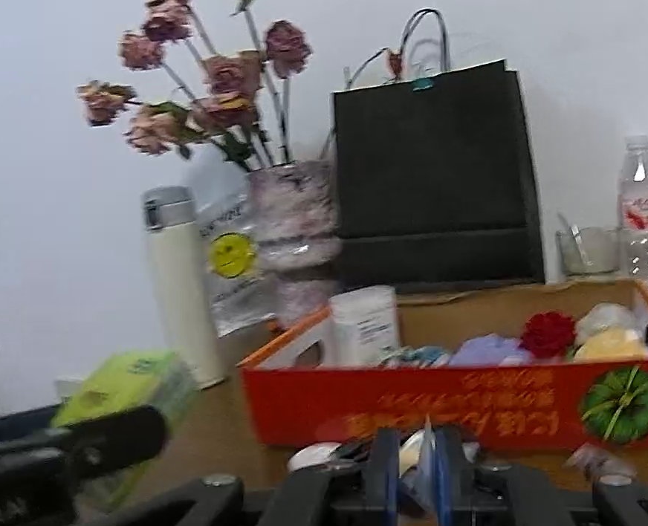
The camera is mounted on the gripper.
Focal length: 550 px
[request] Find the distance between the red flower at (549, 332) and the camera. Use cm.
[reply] That's 49.4 centimeters.
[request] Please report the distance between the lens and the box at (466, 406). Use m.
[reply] Roughly 0.356 meters from the viewpoint.
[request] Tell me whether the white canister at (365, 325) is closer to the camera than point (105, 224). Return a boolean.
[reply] true
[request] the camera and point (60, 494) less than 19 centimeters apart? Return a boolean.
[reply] true
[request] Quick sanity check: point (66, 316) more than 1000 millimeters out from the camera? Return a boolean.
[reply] true
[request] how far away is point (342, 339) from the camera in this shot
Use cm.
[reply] 57.0 centimeters or so.
